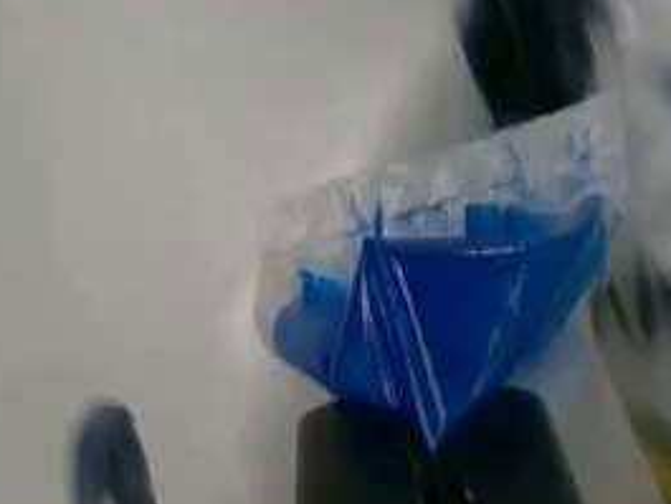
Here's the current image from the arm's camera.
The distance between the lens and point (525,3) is 31.3 cm.
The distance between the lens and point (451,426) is 11.1 cm.
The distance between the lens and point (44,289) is 44.6 cm.
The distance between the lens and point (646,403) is 31.0 cm.
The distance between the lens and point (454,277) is 11.5 cm.
